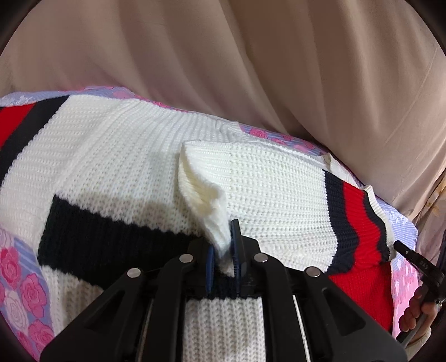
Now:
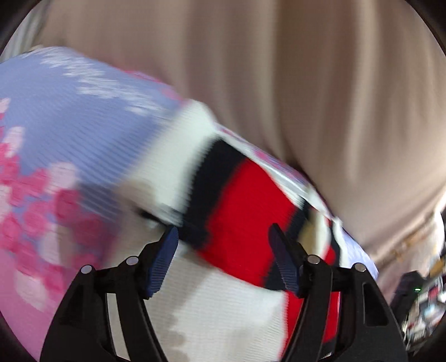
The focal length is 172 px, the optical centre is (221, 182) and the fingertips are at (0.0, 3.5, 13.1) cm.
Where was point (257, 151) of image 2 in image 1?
[252, 131]
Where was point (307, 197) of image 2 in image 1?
[329, 168]
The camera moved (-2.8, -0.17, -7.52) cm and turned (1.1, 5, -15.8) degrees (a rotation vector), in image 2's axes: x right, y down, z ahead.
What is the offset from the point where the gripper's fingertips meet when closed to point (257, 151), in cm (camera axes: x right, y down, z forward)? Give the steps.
Match in image 1: (252, 131)
Lens distortion: small
Without the rotation = (252, 131) rotated by (-1.1, -5, 15.8) degrees = (249, 143)
Parallax in x = 249 - 257 = -8 px, too small to triangulate
Depth ≈ 32.3 cm
Right of the camera = (x - centre x) × depth / focal length = (257 - 221) × 32.3 / 172 = 6.8 cm
Down from the camera = (y - centre y) × depth / focal length = (151 - 182) × 32.3 / 172 = -5.8 cm
Offset = (right, down, depth) - fingertips = (6.8, -5.8, 32.3) - (0.0, 3.5, 13.1) = (6.8, -9.3, 19.2) cm
If I closed now, would that point be between the fingertips? no
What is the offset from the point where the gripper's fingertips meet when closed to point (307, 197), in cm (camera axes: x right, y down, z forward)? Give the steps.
Match in image 1: (329, 168)
Lens distortion: too large to triangulate
Depth ≈ 33.1 cm
Right of the camera ≈ 18.1 cm
Down from the camera ≈ 3.2 cm
Offset = (right, down, depth) - fingertips = (18.1, 3.2, 33.1) - (0.0, 3.5, 13.1) = (18.1, -0.3, 20.0) cm
If I closed now, would that point be between the fingertips? no
